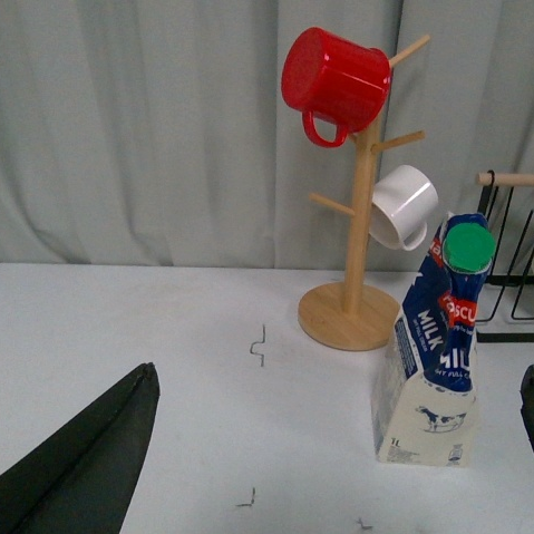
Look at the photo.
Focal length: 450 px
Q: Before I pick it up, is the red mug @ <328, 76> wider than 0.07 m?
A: Yes.
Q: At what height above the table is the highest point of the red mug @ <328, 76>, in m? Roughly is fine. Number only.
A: 0.30
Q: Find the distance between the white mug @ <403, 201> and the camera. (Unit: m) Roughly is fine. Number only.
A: 0.46
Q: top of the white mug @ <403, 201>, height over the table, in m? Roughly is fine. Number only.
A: 0.17
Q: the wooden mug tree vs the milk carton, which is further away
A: wooden mug tree
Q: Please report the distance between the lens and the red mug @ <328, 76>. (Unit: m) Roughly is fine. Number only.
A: 0.35
